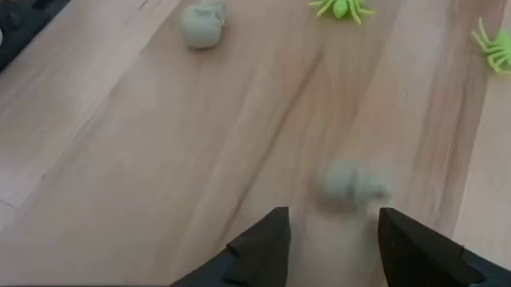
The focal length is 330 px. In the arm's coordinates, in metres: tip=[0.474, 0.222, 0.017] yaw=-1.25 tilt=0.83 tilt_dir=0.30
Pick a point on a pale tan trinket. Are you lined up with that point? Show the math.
Pale tan trinket: pixel (352, 184)
Where the gripper would land if lowered straight down: (326, 228)
Error right in the picture ≈ 0.011 m
Error up in the picture ≈ 0.016 m
Picture right, in the arm's axes = (cos(yaw), sin(yaw)) = (cos(-1.25), sin(-1.25)) = (0.315, -0.949)
Picture up, in the arm's axes = (-sin(yaw), cos(yaw)) = (0.949, 0.315)
Move = error right · picture right + error up · picture up = 0.011 · (0.315, -0.949) + 0.016 · (0.949, 0.315) = (0.019, -0.005) m
Target = tip + move = (0.474, 0.222) + (0.019, -0.005) = (0.493, 0.217) m
Length of the move = √(0.019² + (-0.005)²) = 0.01965 m
Lined up (within 0.02 m)? 0.01965 < 0.02, so yes
